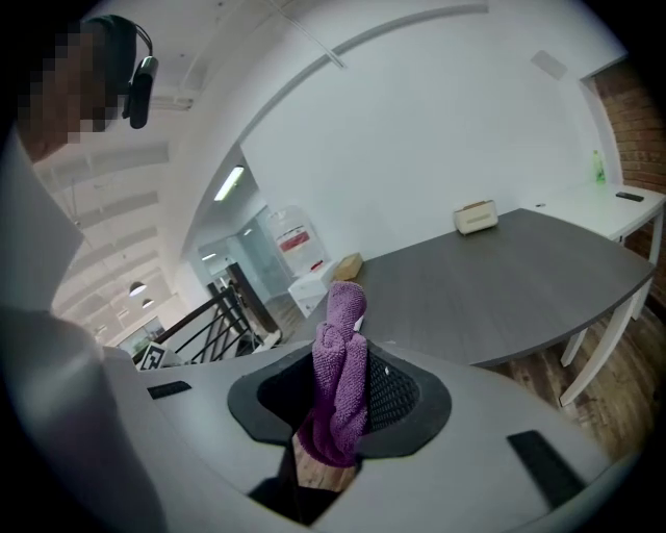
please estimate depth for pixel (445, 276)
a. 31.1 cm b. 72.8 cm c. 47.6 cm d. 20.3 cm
c.
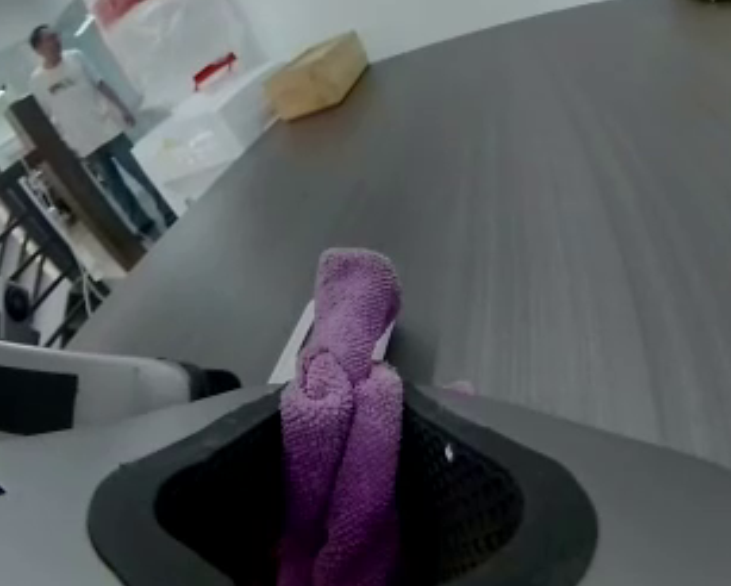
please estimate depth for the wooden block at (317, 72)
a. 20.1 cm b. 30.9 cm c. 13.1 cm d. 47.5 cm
d.
